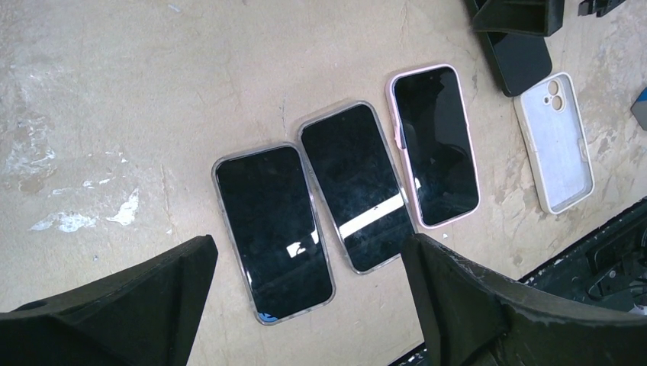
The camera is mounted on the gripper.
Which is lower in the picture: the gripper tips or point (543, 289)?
Point (543, 289).
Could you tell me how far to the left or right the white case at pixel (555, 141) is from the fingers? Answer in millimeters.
Right by 269 millimeters.
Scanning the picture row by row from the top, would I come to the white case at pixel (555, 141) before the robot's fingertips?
Yes.
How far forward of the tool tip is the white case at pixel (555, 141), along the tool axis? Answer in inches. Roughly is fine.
8 inches.
